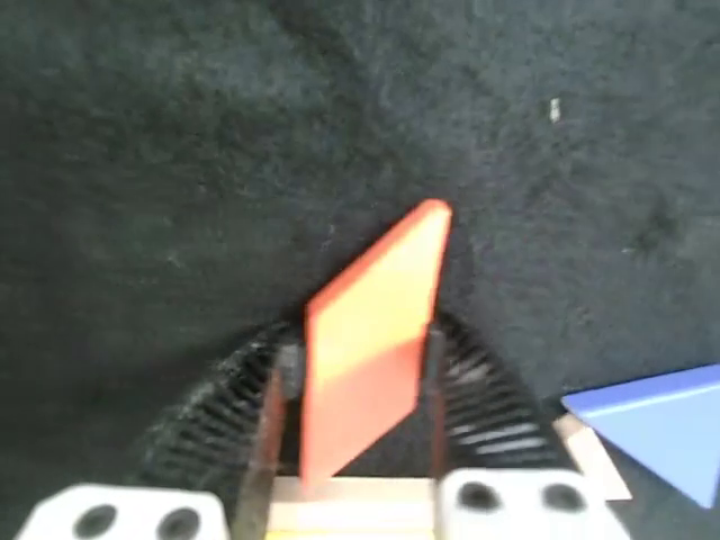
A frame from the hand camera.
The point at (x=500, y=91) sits 0.11 meters from the camera.
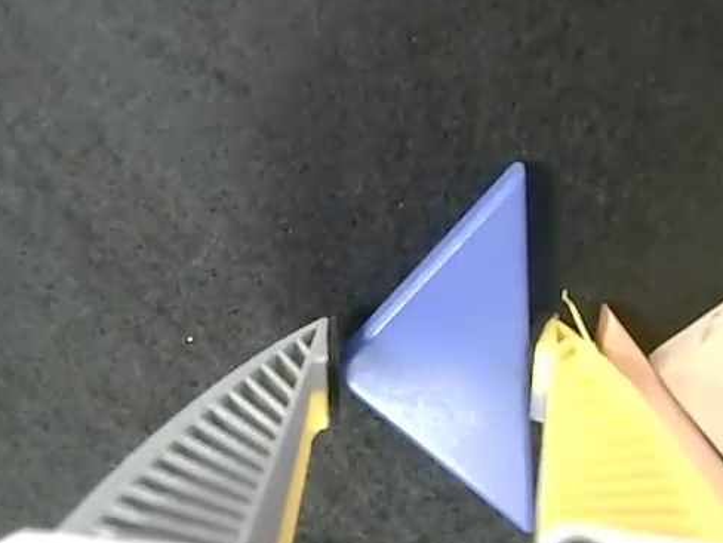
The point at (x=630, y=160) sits 0.11 meters from the camera.
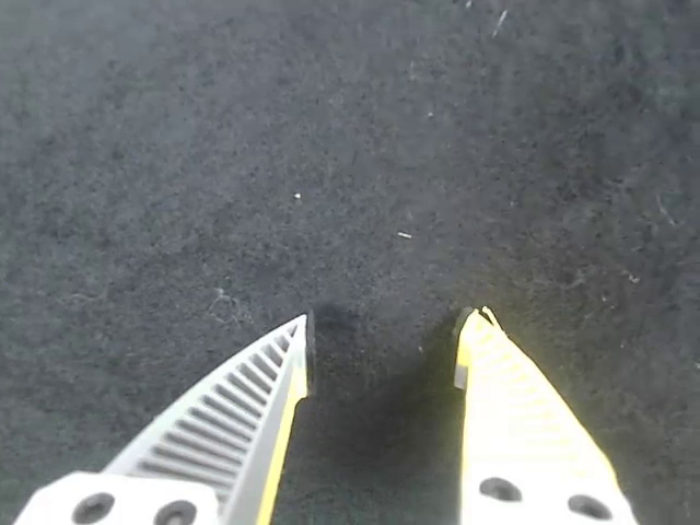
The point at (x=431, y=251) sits 0.12 meters from the camera.
